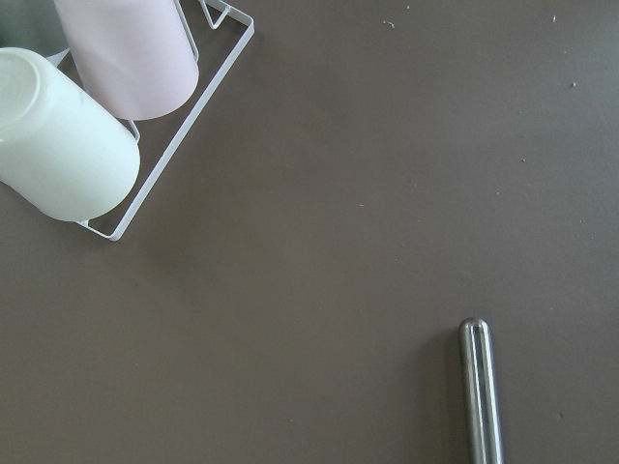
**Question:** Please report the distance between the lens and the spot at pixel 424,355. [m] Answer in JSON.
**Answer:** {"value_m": 0.368}

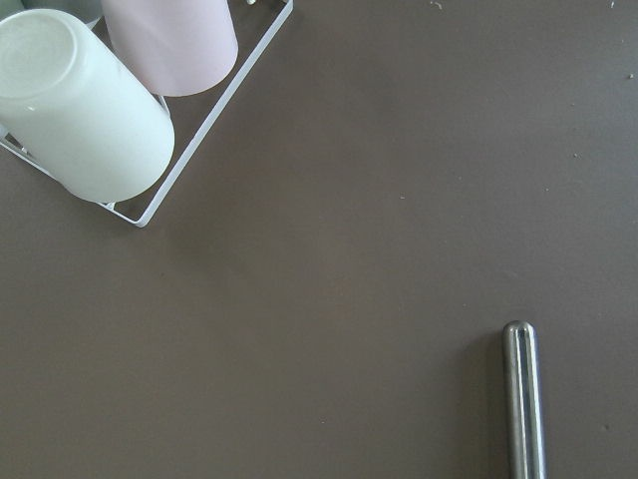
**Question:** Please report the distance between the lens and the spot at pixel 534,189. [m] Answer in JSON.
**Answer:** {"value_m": 0.387}

